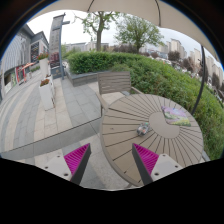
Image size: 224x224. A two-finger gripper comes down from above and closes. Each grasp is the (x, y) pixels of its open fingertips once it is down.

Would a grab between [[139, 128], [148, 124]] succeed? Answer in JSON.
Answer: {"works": false, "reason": "finger_hits_object"}

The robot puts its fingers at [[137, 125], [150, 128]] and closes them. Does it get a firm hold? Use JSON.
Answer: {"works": true}

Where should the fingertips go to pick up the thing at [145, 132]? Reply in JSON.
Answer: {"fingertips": [[137, 126], [149, 132]]}

